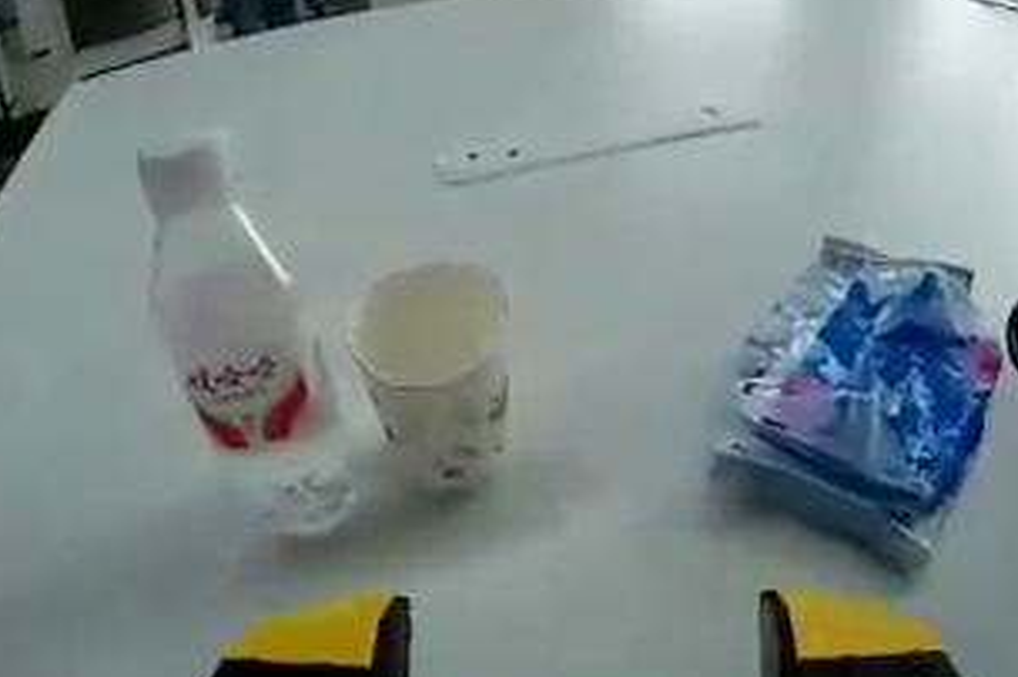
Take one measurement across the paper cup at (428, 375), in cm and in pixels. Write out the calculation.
True span: about 9.4 cm
Opposite edges: (428, 266), (428, 487)
Apparent span = 487 - 266 = 221 px
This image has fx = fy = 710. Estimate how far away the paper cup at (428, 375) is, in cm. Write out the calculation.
Distance from the camera = focal length * true span / apparent span = 710 * 9.4 / 221 = 30.2 cm
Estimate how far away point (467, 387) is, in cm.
25.3
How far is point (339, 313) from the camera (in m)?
0.396
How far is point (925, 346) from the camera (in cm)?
32.7
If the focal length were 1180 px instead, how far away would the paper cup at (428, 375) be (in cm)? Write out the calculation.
Distance from the camera = focal length * true span / apparent span = 1180 * 9.4 / 221 = 50.2 cm
